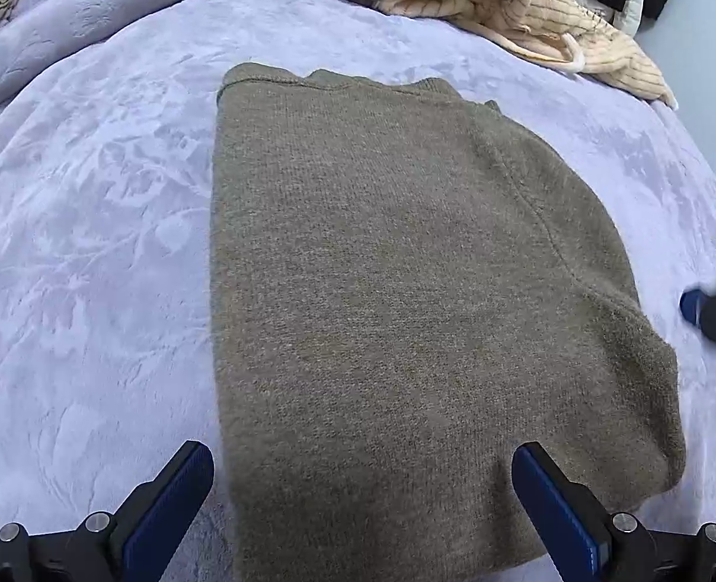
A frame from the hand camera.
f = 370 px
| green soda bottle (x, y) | not in frame |
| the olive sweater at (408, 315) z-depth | 12.9 cm |
